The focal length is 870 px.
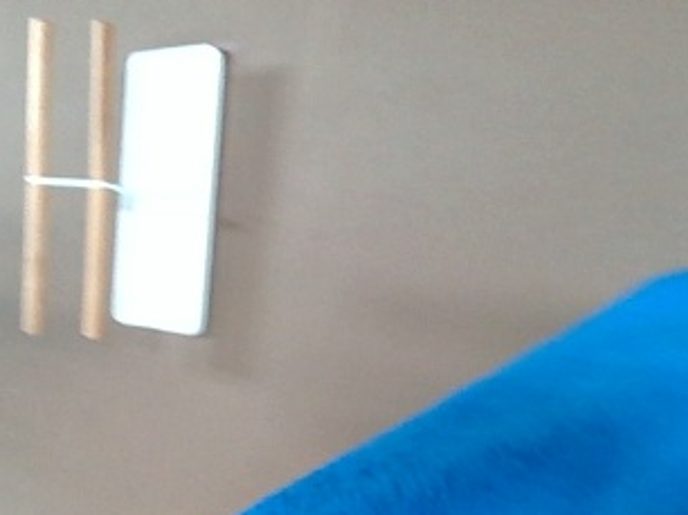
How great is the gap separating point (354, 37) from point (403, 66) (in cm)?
5.0

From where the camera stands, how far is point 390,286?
64.1 cm

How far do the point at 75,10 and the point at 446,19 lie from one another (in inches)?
15.81

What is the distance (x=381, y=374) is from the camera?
64.2cm

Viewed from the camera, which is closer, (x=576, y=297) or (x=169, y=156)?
(x=576, y=297)

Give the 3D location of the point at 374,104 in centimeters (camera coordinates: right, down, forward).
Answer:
(2.0, -10.9, 65.5)

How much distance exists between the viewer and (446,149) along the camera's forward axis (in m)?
0.621

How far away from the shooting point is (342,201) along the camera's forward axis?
66.7 centimetres

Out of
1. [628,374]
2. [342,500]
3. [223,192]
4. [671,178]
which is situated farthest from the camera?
[223,192]

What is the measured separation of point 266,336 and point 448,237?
0.175m

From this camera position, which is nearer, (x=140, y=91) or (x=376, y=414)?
(x=376, y=414)

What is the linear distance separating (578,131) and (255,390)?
315 millimetres

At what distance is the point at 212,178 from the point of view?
0.734 metres

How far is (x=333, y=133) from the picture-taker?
67.4 cm

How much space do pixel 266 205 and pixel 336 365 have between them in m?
0.142

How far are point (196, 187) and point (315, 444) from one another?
0.240 m

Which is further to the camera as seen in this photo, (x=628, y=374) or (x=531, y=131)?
(x=531, y=131)

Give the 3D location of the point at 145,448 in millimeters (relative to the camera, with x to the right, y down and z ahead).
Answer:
(-184, 176, 777)

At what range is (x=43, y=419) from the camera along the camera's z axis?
86.3 cm

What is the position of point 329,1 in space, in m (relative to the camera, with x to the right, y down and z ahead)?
(-0.013, -0.190, 0.681)

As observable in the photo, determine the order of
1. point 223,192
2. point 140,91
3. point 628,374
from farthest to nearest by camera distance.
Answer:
point 140,91
point 223,192
point 628,374

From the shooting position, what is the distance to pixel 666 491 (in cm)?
19.6

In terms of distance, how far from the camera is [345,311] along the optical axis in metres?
0.661
